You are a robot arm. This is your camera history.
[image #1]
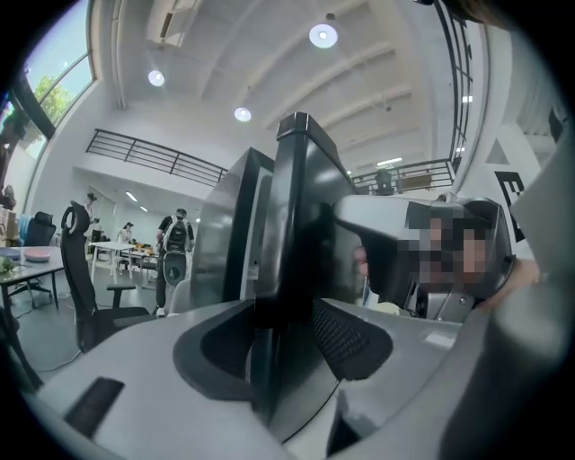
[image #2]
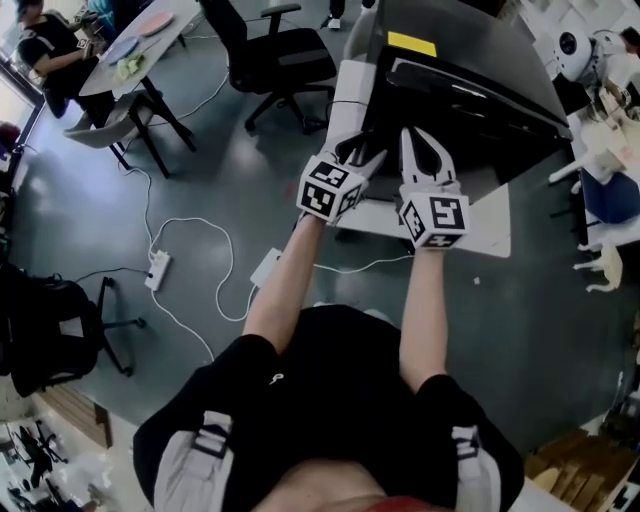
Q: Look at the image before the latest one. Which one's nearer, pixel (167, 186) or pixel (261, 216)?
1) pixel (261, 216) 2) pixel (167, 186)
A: 1) pixel (261, 216)
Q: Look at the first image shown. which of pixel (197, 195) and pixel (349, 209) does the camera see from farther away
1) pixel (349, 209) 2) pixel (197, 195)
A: 2) pixel (197, 195)
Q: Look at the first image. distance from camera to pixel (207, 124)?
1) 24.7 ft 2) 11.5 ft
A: 2) 11.5 ft
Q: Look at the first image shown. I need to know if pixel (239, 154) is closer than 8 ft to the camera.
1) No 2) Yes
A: 1) No
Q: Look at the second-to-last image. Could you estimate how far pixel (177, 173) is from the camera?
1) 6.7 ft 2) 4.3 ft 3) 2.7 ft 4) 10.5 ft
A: 4) 10.5 ft
